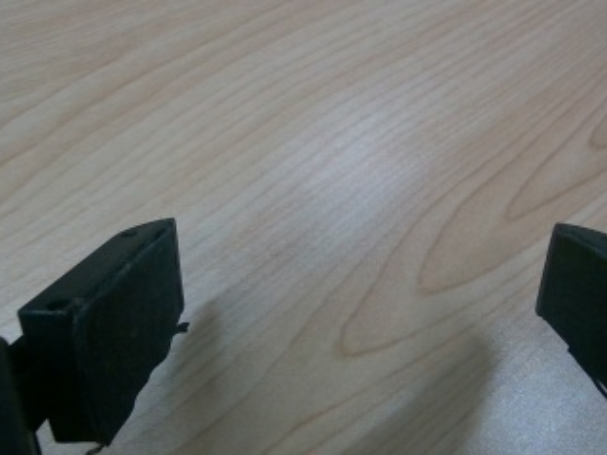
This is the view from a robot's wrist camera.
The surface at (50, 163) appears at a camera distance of 0.130 metres.
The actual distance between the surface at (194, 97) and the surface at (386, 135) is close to 0.068 metres.
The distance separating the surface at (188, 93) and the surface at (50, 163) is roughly 0.050 metres.
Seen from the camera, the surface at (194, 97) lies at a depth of 0.146 metres.
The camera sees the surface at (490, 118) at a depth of 0.146 metres.
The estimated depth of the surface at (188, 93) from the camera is 0.147 metres.
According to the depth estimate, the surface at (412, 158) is 0.136 metres from the camera.
